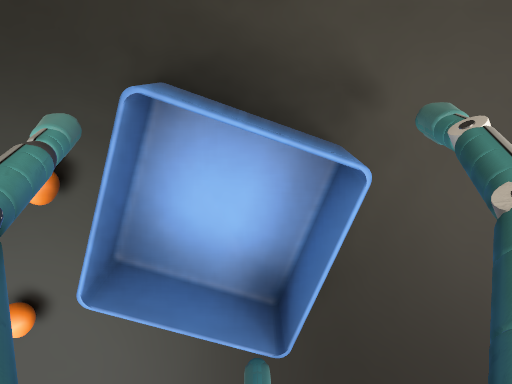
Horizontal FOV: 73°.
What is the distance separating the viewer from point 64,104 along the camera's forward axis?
0.649ft

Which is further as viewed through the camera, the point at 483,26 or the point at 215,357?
the point at 215,357

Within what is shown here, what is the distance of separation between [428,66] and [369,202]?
8.5cm

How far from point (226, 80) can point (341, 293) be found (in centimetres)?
16.1

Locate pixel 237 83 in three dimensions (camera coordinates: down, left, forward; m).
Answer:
(-0.061, 0.010, 0.196)

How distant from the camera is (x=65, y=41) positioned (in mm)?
187

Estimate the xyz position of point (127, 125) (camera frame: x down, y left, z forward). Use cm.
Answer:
(-3.1, 6.0, 16.4)

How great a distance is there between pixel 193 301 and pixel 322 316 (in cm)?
9.5

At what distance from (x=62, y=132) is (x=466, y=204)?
9.07 inches

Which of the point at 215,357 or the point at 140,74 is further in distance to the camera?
the point at 215,357

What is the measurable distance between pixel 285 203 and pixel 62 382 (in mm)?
219

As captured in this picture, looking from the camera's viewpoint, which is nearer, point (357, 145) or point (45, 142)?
point (45, 142)

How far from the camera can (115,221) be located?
0.202 metres

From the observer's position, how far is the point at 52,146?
127 mm

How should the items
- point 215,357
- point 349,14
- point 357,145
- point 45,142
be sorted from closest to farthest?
point 45,142
point 349,14
point 357,145
point 215,357

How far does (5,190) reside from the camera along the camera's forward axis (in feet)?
0.296

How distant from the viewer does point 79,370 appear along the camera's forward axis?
0.261 metres

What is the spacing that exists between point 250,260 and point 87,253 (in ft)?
0.325

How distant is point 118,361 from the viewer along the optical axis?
0.259 m

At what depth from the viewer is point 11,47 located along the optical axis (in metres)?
0.187

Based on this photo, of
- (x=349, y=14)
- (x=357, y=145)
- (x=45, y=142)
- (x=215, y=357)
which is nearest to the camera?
(x=45, y=142)

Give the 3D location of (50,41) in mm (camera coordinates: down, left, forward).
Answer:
(-81, 110, 187)

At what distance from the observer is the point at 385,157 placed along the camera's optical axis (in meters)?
0.212
